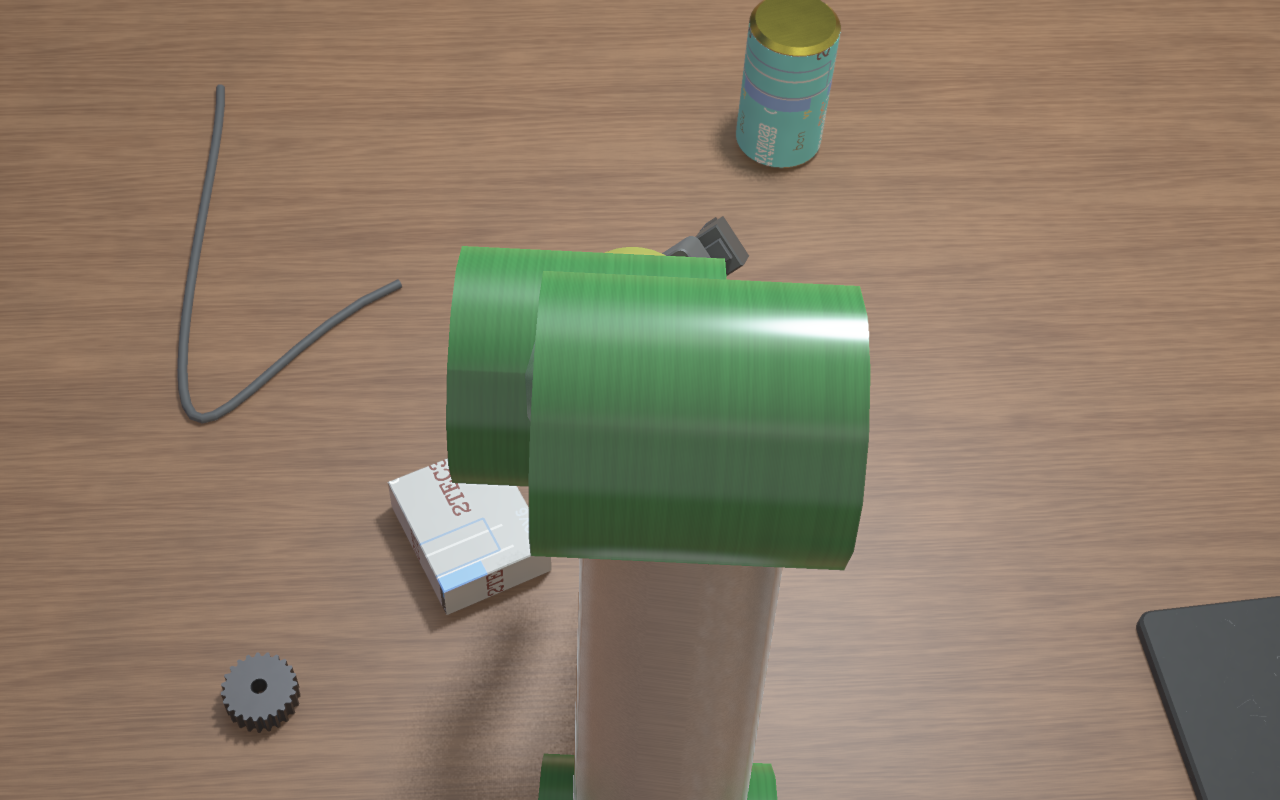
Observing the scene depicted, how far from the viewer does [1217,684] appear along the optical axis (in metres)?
1.004

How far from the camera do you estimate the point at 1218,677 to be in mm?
1007

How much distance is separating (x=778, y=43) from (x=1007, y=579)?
407 millimetres

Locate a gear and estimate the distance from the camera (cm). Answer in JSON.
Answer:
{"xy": [266, 702], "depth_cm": 96.8}

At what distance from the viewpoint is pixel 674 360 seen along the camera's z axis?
0.509m

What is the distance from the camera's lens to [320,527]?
1.059m

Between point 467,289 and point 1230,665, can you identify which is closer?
point 467,289

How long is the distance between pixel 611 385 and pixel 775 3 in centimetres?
74.4

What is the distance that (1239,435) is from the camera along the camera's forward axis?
1.129 metres

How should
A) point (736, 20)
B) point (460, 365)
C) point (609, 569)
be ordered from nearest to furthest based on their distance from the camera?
point (609, 569) → point (460, 365) → point (736, 20)

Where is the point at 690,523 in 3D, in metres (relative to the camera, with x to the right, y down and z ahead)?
(0.016, 0.039, 0.520)

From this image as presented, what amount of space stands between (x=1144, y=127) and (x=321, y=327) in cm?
66.2

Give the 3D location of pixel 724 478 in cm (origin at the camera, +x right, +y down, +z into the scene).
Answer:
(2.6, 2.4, 51.0)

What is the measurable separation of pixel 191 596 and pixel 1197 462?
0.669 meters

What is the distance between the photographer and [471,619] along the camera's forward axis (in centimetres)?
102.4

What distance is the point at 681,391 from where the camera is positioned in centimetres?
50.8

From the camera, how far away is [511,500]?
40.97 inches

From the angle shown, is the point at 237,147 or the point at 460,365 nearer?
the point at 460,365
